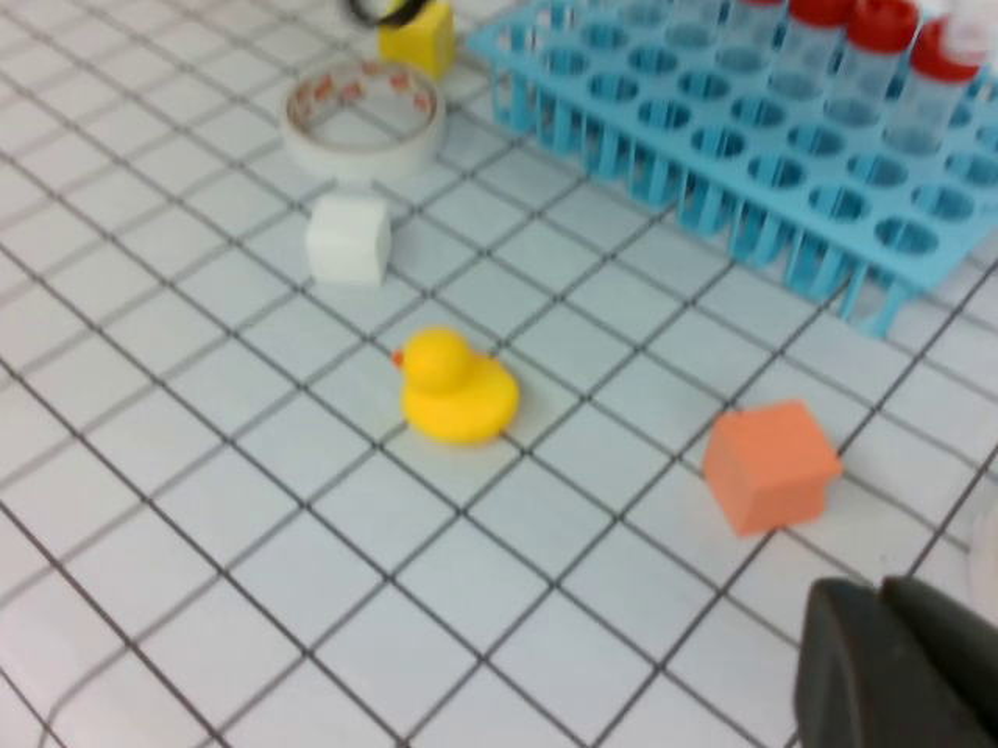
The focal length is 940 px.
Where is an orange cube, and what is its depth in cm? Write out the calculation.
Location: (769, 465)
Endpoints: (706, 482), (835, 450)
Apparent size = sqrt((835 - 706)**2 + (482 - 450)**2) = 133 px
Physical size ~ 5.1 cm
Distance from the camera = focal length * physical size / apparent size = 940 * 5.1 / 133 = 36.0 cm
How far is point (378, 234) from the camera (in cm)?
44.3
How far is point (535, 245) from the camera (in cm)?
47.7
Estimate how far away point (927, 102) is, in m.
0.44
